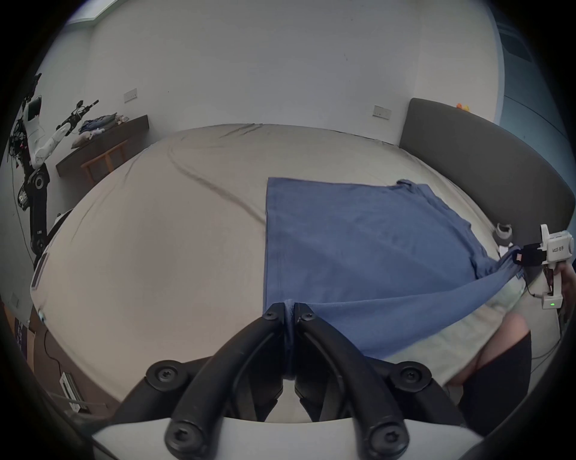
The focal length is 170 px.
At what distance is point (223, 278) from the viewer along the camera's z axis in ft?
0.787

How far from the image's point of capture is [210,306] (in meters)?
0.207

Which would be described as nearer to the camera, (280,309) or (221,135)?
(280,309)

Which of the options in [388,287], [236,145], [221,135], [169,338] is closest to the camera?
[169,338]

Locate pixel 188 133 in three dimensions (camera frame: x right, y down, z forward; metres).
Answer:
(-0.711, -0.695, 0.959)

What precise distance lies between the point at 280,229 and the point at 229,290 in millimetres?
144

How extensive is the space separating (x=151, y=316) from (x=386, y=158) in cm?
110.8

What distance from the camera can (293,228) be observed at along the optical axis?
0.324m

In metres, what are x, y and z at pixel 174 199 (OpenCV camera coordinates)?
(-0.299, -0.083, 0.379)

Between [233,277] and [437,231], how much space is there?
0.511 m

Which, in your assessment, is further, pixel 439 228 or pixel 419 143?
pixel 419 143

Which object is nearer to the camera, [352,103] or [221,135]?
[221,135]

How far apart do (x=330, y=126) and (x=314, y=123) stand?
132mm

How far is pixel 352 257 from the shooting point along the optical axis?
28.0cm

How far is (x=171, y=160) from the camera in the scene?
57.7 cm

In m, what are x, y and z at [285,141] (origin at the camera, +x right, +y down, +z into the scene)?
(-0.013, -0.449, 0.784)

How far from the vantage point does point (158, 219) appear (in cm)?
32.0

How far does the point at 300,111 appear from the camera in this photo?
3.566 ft

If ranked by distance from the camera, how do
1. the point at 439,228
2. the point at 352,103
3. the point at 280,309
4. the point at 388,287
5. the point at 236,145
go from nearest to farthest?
the point at 280,309 → the point at 388,287 → the point at 439,228 → the point at 236,145 → the point at 352,103

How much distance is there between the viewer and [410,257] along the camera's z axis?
0.281m

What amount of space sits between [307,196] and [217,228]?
0.222 m

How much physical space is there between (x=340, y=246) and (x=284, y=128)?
41.00 inches

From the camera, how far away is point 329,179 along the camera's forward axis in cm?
49.8
